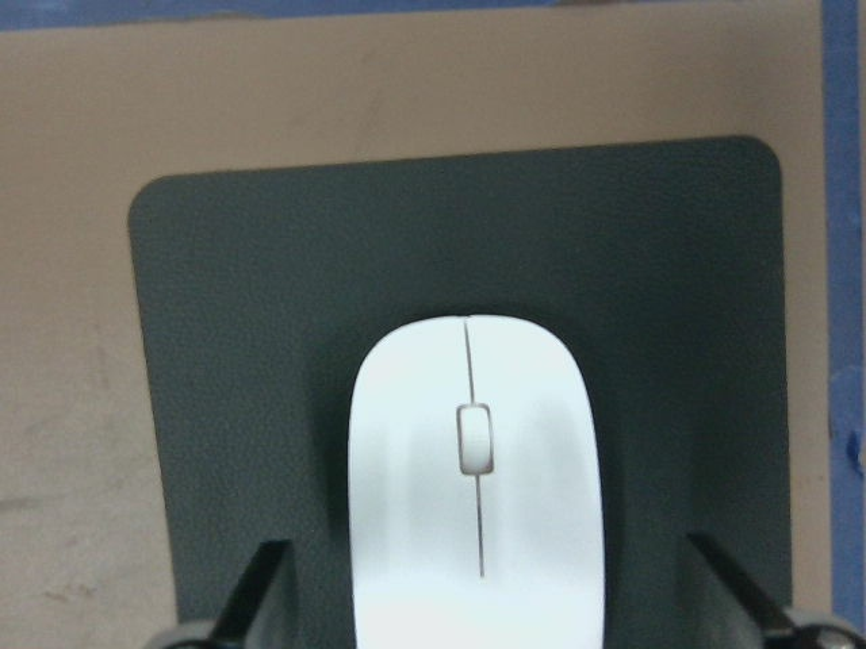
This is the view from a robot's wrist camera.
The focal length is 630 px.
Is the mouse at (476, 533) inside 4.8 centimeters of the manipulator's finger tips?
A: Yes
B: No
A
